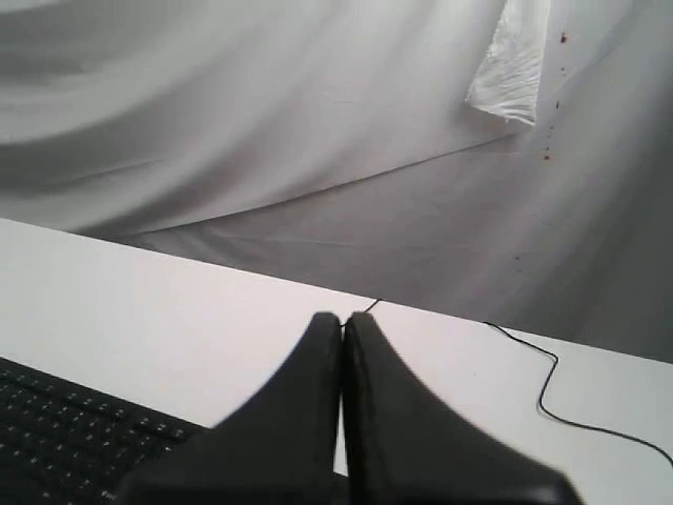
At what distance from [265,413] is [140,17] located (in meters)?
1.234

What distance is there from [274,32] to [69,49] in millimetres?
507

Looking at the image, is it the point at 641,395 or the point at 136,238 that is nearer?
the point at 641,395

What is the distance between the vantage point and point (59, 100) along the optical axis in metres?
1.260

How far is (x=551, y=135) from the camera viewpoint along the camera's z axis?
1.015m

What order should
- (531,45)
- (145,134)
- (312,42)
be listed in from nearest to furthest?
(531,45) < (312,42) < (145,134)

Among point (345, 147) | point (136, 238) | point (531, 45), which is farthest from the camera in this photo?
point (136, 238)

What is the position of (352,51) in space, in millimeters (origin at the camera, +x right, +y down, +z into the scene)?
(34, -361, 1041)

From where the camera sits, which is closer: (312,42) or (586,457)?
(586,457)

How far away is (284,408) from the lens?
0.242 ft

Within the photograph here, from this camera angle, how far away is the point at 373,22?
3.317 feet

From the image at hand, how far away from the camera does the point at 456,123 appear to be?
3.419ft

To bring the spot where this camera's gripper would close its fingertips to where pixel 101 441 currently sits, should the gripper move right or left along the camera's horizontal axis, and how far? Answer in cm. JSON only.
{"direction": "left", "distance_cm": 20.8}

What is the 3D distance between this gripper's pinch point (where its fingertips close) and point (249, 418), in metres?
0.051

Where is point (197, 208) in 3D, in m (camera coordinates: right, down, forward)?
(-0.342, -0.055, 1.278)

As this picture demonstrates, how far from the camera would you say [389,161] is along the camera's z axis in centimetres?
110.7

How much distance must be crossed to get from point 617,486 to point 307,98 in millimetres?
872

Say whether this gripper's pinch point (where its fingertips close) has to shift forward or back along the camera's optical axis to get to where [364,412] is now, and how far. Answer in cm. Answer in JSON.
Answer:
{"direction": "back", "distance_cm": 4.6}

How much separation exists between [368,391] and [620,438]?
0.551 metres

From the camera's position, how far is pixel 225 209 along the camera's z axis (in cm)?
125.8

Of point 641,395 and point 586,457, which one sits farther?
point 641,395

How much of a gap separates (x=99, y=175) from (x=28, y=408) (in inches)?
36.37

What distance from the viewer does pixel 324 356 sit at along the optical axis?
92 millimetres

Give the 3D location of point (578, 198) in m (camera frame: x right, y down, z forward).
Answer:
(0.484, -0.065, 1.040)

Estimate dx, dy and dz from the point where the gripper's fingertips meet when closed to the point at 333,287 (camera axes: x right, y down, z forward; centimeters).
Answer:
(-0.7, 10.2, 112.5)

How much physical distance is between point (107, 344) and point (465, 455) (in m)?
0.639

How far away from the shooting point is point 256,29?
1072 millimetres
